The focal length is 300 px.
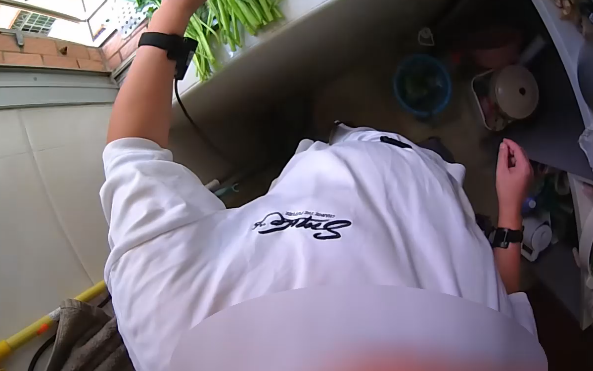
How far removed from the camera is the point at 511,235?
0.43 metres

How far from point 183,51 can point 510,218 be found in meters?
0.60

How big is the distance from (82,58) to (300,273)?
620 mm

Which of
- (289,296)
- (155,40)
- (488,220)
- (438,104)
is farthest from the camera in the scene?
(438,104)

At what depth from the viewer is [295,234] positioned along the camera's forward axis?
270mm

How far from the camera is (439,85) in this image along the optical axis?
1.03 m

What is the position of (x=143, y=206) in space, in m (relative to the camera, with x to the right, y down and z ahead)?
(-0.144, 0.022, 0.260)

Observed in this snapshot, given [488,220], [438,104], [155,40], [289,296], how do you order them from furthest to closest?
[438,104]
[488,220]
[155,40]
[289,296]

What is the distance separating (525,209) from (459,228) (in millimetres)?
950

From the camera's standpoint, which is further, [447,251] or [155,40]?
[155,40]

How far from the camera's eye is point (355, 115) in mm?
1337

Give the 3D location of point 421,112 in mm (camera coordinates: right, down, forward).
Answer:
(481, -271, 1063)

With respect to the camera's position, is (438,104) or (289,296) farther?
(438,104)

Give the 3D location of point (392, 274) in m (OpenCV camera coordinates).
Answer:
(0.080, 0.075, 0.237)

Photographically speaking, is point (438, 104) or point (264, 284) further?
point (438, 104)

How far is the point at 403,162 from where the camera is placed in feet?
1.24

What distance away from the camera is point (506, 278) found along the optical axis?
40.0 centimetres

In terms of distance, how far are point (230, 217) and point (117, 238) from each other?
0.415 feet

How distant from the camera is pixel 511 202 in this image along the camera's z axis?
1.411 feet

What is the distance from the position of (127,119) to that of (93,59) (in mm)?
385

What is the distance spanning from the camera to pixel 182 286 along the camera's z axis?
21.0cm

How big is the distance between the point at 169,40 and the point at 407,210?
1.194 feet

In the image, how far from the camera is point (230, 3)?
458 mm
